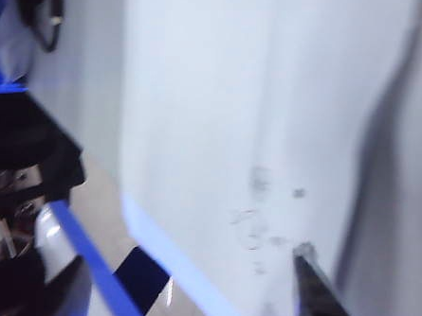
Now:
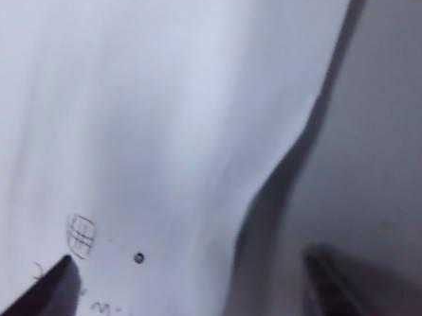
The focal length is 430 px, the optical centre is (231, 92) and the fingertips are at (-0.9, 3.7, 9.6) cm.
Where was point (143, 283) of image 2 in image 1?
[304, 213]
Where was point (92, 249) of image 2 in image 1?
[270, 192]
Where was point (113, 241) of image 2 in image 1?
[282, 183]
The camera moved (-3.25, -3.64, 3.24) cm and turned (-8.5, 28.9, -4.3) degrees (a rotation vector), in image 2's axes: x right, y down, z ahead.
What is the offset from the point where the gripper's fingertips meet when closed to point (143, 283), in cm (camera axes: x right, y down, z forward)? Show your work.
Match in image 1: (304, 213)
Lens distortion: small
Without the rotation = (304, 213) rotated by (8.5, -28.9, 4.3) degrees = (74, 146)
Parallax in y = 146 − 283 = -137 px
Pixels from centre = 146 − 92 = 54 px
Depth = (focal length × move down − pixels from centre × move ahead) / parallax = (430 × (-3.64) − 54 × 3.24) / (-137) = (-1565.2 − 174.96) / (-137) = -1740.16 / (-137) = 12.7 cm
Right of the camera = (x − centre x) × depth / focal length = (143 − 231) × 12.7 / 430 = -2.6 cm
Down from the camera = (y − centre y) × depth / focal length = (283 − 92) × 12.7 / 430 = 5.6 cm
Offset = (right, down, depth) − fingertips = (-2.6, 5.6, 12.7) − (-0.9, 3.7, 9.6) = (-1.7, 1.9, 3.1) cm
Between the fingers? no
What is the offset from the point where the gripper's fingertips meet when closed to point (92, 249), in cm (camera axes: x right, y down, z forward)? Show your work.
Match in image 1: (270, 192)
Lens distortion: small
Without the rotation = (270, 192) rotated by (8.5, -28.9, 4.3) degrees = (38, 125)
Parallax in y = 125 − 249 = -124 px
Pixels from centre = 125 − 92 = 33 px
Depth = (focal length × move down − pixels from centre × move ahead) / parallax = (430 × (-3.64) − 33 × 3.24) / (-124) = (-1565.2 − 106.92) / (-124) = -1672.12 / (-124) = 13.5 cm
Right of the camera = (x − centre x) × depth / focal length = (92 − 231) × 13.5 / 430 = -4.4 cm
Down from the camera = (y − centre y) × depth / focal length = (249 − 92) × 13.5 / 430 = 4.9 cm
Offset = (right, down, depth) − fingertips = (-4.4, 4.9, 13.5) − (-0.9, 3.7, 9.6) = (-3.5, 1.2, 3.9) cm
Between the fingers? no
